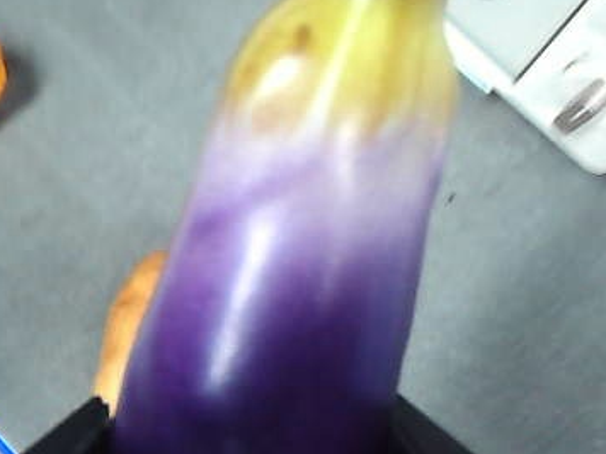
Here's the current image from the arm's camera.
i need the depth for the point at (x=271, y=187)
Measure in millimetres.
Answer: approx. 97 mm
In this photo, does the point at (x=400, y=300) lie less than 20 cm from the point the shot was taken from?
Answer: yes
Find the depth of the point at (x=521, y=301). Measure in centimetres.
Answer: approx. 42.1 cm
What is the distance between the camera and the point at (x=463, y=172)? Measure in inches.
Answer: approx. 17.2 in
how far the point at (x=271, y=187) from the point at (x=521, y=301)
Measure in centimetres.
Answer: approx. 34.9 cm
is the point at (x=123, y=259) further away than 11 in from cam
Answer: yes
